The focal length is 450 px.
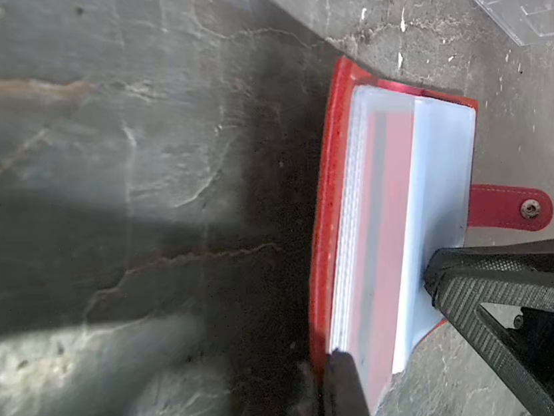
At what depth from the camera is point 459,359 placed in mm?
268

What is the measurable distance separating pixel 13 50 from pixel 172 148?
31 mm

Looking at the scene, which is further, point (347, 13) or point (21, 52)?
point (347, 13)

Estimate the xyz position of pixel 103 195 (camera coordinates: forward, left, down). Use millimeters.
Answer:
(83, 30, -3)

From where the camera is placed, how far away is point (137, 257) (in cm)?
9.1

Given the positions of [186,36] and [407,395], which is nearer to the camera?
[186,36]

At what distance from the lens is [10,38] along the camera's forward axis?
2.64 inches

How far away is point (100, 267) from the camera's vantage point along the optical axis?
86mm

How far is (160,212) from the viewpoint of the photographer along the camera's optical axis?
0.093 metres

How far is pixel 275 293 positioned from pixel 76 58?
2.92 inches

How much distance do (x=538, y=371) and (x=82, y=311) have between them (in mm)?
173

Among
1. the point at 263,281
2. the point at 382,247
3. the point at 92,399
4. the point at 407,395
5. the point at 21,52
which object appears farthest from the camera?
the point at 407,395

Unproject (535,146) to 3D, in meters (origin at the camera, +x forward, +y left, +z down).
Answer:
(0.378, -0.235, -0.052)

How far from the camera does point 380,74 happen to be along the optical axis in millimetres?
148

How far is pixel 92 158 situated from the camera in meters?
0.080

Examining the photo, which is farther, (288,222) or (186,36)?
(288,222)

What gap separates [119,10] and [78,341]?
54 millimetres

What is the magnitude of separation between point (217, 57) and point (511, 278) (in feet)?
0.443

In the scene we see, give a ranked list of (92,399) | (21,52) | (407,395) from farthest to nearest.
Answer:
(407,395) > (92,399) > (21,52)

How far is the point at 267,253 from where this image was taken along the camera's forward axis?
11.9cm

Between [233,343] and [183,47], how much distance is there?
6.7 centimetres

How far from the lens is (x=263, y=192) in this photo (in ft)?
0.373

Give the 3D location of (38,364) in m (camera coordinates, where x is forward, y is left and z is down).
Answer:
(0.082, 0.038, 0.023)
